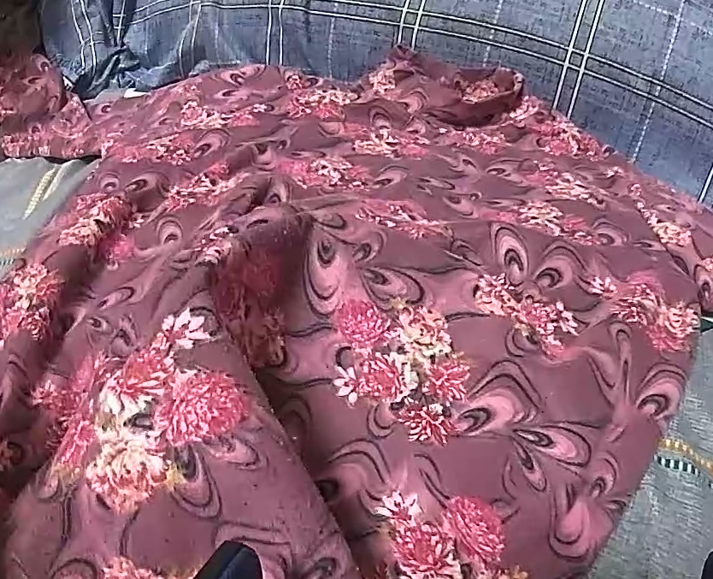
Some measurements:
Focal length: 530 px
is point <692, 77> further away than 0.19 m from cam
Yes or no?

yes

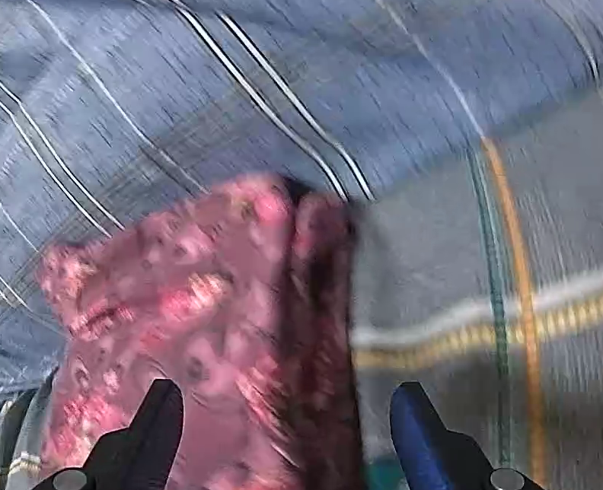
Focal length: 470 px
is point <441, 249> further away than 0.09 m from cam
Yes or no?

yes

